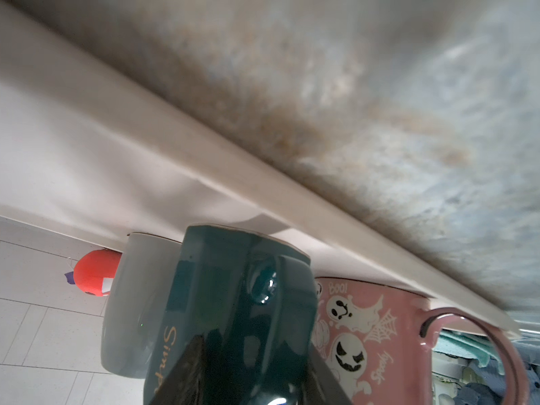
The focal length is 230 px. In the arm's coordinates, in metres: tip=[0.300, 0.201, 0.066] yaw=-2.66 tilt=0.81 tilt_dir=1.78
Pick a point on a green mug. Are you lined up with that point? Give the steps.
Green mug: at (259, 349)
Spot straight below the gripper: (273, 230)
Offset right in the picture ≈ 0.004 m
Offset up in the picture ≈ 0.021 m (measured parallel to the ground, though from here the point appears below the landing spot)
Picture right, in the arm's axes = (cos(yaw), sin(yaw)) = (cos(-2.66), sin(-2.66)) = (-0.886, -0.463)
Picture up, in the arm's axes = (-sin(yaw), cos(yaw)) = (0.463, -0.886)
Move = offset right × picture right + offset up × picture up = 0.004 × (-0.886, -0.463) + 0.021 × (0.463, -0.886) = (0.006, -0.020) m
Target = tip + move = (0.300, 0.201) + (0.006, -0.020) = (0.306, 0.181) m
Distance to move = √(0.006² + (-0.020)²) = 0.021 m
Lined up (within 0.02 m)? 0.021 ≥ 0.02, so no
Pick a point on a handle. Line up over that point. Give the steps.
Handle: at (432, 319)
Spot straight below the gripper: (273, 230)
Offset right in the picture ≈ 0.112 m
Offset up in the picture ≈ -0.049 m
Picture right, in the arm's axes = (cos(yaw), sin(yaw)) = (cos(-2.66), sin(-2.66)) = (-0.886, -0.463)
Picture up, in the arm's axes = (-sin(yaw), cos(yaw)) = (0.463, -0.886)
Move = offset right × picture right + offset up × picture up = 0.112 × (-0.886, -0.463) + (-0.049) × (0.463, -0.886) = (-0.122, -0.008) m
Target = tip + move = (0.300, 0.201) + (-0.122, -0.008) = (0.178, 0.193) m
Distance to move = √((-0.122)² + (-0.008)²) = 0.122 m
Lined up to begin with (within 0.02 m)? 0.122 ≥ 0.02, so no
